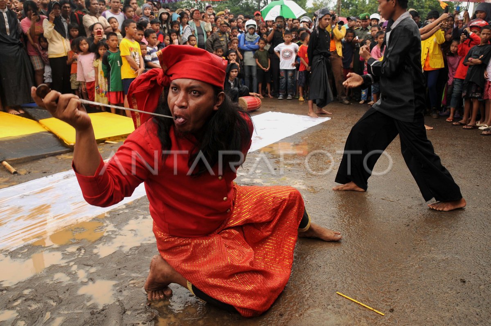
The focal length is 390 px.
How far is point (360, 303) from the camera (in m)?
2.264
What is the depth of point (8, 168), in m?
4.469
